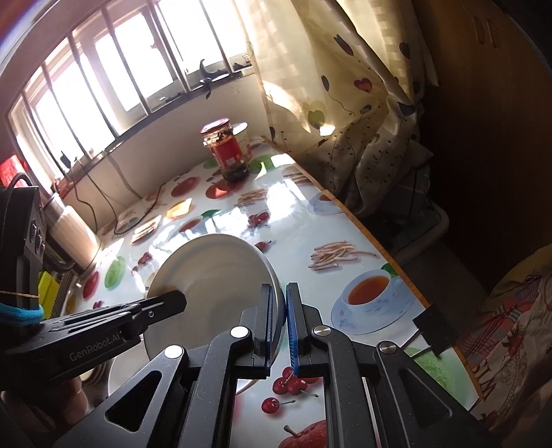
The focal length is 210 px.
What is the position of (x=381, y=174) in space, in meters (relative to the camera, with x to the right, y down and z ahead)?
(0.262, -0.149, 0.465)

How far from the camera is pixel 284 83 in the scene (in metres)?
0.432

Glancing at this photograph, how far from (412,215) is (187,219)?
0.620m

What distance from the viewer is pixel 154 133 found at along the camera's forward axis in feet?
1.747

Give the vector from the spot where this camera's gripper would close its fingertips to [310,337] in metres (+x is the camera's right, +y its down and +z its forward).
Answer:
(0.012, 0.003, -0.055)

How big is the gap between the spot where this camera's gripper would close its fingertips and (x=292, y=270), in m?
0.133

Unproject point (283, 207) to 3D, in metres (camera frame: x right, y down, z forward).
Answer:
(0.013, -0.044, 0.344)

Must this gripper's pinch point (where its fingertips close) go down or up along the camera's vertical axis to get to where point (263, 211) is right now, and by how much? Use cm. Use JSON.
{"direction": "up", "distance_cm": 7.4}

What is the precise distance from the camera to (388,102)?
1.256ft

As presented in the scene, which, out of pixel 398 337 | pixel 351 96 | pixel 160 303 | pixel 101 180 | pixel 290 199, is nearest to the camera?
pixel 160 303

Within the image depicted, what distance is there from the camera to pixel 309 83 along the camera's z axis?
39.1 centimetres

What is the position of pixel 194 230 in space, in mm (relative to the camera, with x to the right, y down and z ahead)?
(-154, -7, 383)

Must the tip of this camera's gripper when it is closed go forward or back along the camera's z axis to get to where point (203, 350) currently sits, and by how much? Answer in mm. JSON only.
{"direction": "back", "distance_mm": 62}

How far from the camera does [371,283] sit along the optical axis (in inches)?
8.47

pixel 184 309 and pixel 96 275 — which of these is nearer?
pixel 184 309

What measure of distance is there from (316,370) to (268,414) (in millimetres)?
157

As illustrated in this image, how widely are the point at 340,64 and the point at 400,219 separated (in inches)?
19.33

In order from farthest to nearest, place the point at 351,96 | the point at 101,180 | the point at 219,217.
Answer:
the point at 101,180, the point at 351,96, the point at 219,217

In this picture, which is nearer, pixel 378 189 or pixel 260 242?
pixel 260 242

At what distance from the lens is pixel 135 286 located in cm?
32.8

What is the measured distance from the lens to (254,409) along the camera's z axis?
0.520 feet

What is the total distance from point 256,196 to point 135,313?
0.318m

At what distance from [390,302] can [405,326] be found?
0.032 m

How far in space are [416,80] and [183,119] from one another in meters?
0.803

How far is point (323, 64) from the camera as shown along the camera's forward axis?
408mm

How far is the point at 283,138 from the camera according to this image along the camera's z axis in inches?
21.72

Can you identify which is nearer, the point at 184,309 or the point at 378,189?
the point at 184,309
